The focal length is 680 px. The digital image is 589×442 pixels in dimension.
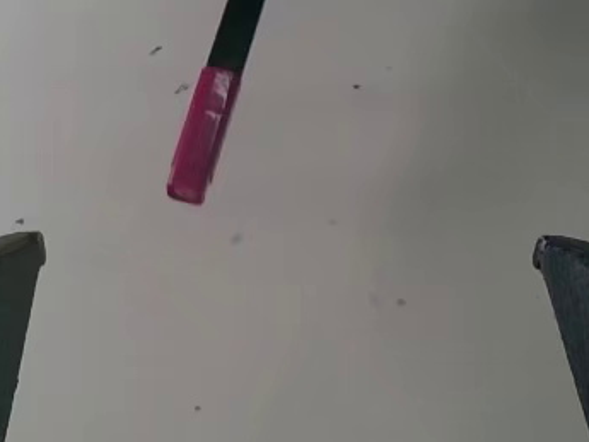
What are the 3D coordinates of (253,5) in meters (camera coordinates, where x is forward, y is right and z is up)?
(0.144, -0.009, 0.046)

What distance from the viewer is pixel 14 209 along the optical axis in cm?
21.1

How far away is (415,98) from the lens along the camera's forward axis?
20.8 centimetres

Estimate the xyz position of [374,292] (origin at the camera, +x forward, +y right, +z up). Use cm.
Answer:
(17.2, 2.0, -1.8)

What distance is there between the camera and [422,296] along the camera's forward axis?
0.551 feet

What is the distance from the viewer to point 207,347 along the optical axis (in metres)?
0.17

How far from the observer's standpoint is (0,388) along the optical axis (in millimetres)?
80

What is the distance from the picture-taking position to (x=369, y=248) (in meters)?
0.18

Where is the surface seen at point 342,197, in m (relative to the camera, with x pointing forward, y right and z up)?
(0.191, 0.013, 0.007)

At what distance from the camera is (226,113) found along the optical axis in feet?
0.46

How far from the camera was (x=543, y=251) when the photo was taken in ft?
0.34

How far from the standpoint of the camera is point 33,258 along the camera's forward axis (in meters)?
0.09
